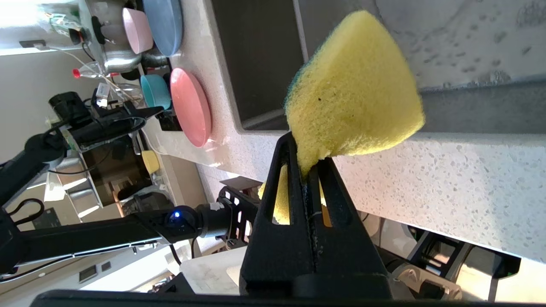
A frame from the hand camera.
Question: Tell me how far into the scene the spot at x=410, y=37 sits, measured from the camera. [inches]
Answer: Looking through the camera, the spot at x=410, y=37 is about 17.4in away.

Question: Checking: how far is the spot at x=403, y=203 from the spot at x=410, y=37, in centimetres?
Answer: The straight-line distance between the spot at x=403, y=203 and the spot at x=410, y=37 is 29.3cm.

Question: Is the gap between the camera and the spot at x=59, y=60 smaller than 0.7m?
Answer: no

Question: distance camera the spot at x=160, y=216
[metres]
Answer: The spot at x=160, y=216 lies at roughly 0.620m from the camera.

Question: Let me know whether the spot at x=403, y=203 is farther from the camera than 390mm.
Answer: no

